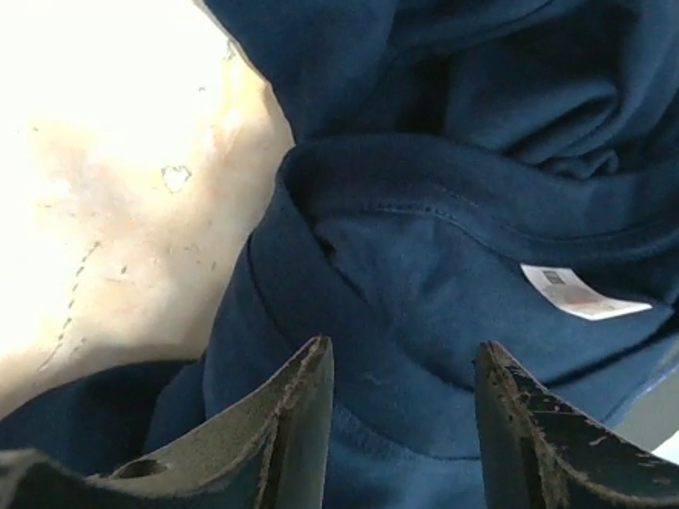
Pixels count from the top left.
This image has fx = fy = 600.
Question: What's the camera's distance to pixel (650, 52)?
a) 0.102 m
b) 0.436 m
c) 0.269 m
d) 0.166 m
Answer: d

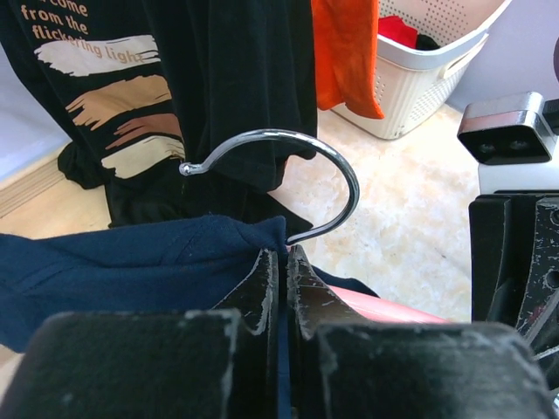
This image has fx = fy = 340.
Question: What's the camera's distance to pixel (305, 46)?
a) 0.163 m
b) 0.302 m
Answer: b

